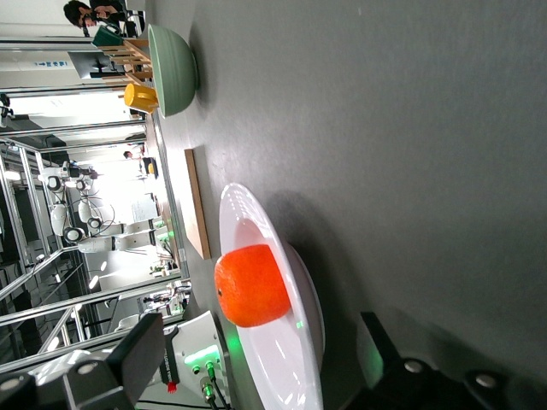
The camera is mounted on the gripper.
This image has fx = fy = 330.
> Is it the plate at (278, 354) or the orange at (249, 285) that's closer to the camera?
orange
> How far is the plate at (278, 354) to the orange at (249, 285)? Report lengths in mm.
95
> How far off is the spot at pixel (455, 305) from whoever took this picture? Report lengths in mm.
126
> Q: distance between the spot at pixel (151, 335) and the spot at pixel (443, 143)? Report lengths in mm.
137
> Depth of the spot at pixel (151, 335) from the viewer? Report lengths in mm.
138
